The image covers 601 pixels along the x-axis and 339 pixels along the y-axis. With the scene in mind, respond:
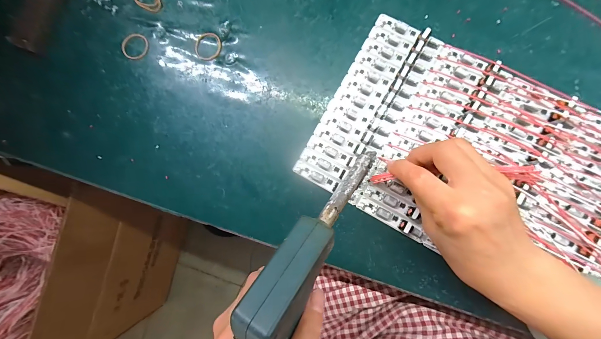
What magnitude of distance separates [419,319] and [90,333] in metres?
0.896

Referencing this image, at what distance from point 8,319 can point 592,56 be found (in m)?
1.190

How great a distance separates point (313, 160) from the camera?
28.1 cm

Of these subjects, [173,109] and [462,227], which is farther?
[173,109]

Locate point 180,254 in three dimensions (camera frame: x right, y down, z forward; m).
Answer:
(-0.450, 0.318, 0.993)

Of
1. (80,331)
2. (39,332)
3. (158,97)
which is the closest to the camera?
(158,97)

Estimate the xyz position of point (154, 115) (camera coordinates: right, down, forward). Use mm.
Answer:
(-167, -62, 303)

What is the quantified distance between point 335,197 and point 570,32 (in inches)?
11.86

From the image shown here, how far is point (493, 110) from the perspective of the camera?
267 millimetres

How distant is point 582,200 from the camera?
0.250 meters

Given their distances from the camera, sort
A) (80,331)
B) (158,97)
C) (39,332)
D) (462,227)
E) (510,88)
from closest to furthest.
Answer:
(462,227) < (510,88) < (158,97) < (39,332) < (80,331)

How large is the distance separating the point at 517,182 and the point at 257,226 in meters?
0.261

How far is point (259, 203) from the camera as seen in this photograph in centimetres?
28.7

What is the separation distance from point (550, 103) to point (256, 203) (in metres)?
0.309

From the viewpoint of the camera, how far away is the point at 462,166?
0.650 ft

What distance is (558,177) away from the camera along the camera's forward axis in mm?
257

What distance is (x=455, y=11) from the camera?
27.9cm

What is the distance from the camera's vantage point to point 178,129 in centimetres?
30.0

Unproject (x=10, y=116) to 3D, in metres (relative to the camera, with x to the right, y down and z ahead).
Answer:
(-0.379, -0.069, 0.346)

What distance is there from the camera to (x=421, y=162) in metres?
0.230

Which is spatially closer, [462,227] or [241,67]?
[462,227]

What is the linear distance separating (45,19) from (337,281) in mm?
477

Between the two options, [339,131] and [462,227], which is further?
[339,131]
